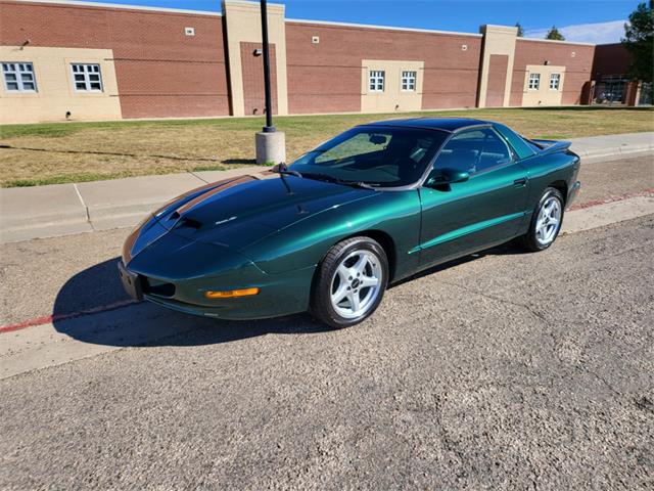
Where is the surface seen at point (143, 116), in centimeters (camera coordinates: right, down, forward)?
(-1124, -792, 2928)

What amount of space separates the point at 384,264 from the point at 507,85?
45.7m

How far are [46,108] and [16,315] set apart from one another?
27.7 m

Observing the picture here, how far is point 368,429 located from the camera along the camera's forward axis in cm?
243

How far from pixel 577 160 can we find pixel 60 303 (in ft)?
17.7

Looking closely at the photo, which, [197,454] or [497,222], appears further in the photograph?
[497,222]

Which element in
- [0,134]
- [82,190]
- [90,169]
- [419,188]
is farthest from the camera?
[0,134]

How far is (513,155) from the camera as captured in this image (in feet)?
15.2

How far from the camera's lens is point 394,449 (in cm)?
229

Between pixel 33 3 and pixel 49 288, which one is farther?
pixel 33 3

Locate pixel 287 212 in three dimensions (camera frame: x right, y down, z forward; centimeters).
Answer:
(-28, -23, 335)

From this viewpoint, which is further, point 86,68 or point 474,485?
point 86,68

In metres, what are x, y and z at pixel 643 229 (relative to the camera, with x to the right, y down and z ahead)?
(3.91, -0.20, 5.91)

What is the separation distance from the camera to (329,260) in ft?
10.4

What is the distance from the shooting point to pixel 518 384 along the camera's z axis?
281 cm

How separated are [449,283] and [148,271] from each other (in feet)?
8.31

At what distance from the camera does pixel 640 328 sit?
11.3ft

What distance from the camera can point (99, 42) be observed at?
2697 centimetres

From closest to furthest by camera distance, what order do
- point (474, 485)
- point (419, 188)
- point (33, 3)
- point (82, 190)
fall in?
point (474, 485), point (419, 188), point (82, 190), point (33, 3)

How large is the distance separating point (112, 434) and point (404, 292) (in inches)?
97.9

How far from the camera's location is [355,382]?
111 inches

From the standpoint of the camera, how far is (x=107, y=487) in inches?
81.9

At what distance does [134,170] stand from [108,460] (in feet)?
27.4
